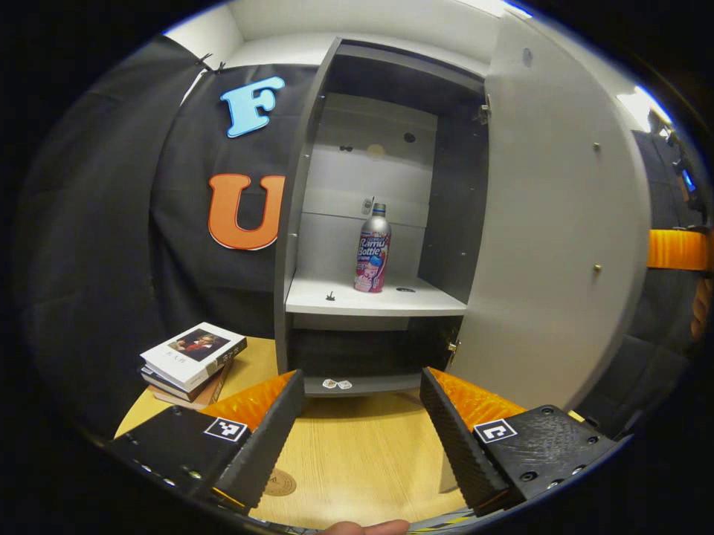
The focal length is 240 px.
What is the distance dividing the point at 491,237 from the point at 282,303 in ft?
1.249

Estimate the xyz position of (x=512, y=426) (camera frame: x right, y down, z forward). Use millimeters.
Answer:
(59, 71, 57)

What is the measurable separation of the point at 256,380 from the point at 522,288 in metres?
0.668

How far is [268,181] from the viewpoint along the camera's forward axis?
713 millimetres

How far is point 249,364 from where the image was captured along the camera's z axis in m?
0.607

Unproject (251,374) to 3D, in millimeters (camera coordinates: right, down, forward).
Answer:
(-306, 340, 565)

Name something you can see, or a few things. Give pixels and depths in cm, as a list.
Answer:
- bottle (372,249): 44.7 cm

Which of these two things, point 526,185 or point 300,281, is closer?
point 526,185

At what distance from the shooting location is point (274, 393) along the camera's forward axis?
0.109 meters

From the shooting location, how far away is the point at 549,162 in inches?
9.42

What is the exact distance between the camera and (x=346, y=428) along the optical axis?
426mm

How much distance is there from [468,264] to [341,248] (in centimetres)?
32.7

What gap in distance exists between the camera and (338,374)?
456 millimetres

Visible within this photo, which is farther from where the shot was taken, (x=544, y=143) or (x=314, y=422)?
(x=314, y=422)

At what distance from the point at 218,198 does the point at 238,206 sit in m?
0.087

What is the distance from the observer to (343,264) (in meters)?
0.638

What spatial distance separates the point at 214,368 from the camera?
43.5 cm

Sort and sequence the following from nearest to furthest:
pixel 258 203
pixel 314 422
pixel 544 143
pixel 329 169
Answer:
pixel 544 143 → pixel 314 422 → pixel 329 169 → pixel 258 203
